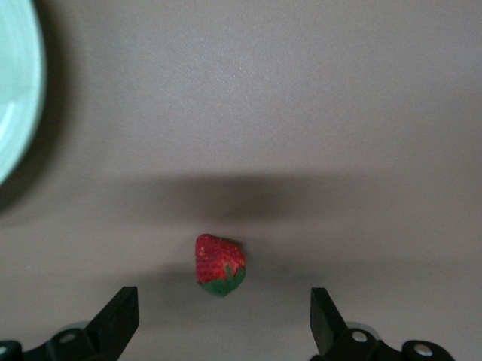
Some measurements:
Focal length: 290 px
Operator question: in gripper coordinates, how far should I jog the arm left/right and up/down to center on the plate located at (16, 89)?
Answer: Left: 11.6 centimeters, up: 11.5 centimeters.
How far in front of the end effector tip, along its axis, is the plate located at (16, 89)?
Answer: 0.7 centimeters.
